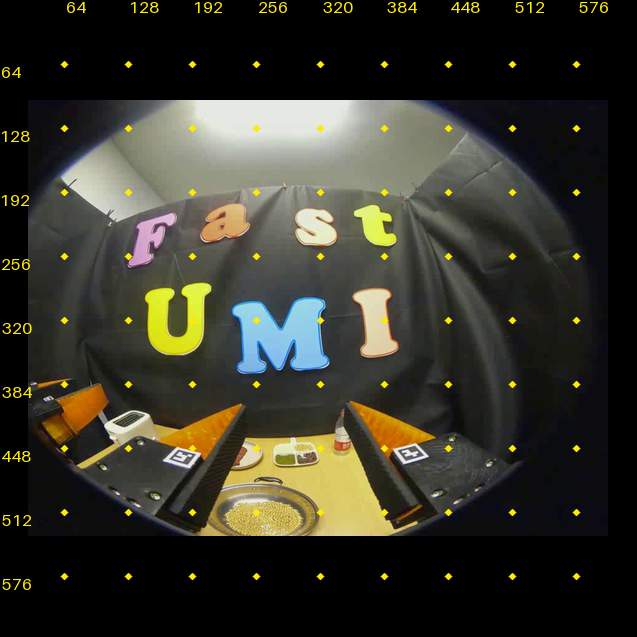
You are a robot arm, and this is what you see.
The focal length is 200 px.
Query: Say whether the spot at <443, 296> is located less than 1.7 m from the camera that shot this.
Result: yep
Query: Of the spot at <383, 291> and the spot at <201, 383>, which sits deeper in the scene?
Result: the spot at <383, 291>
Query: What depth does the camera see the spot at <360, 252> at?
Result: about 0.795 m
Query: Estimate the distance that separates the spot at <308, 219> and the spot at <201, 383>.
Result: about 0.907 m
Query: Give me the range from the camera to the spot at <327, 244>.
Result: about 0.781 m
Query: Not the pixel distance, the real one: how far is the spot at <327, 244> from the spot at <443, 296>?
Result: about 0.573 m
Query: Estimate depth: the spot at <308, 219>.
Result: about 0.790 m
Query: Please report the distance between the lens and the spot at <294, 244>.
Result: about 0.756 m
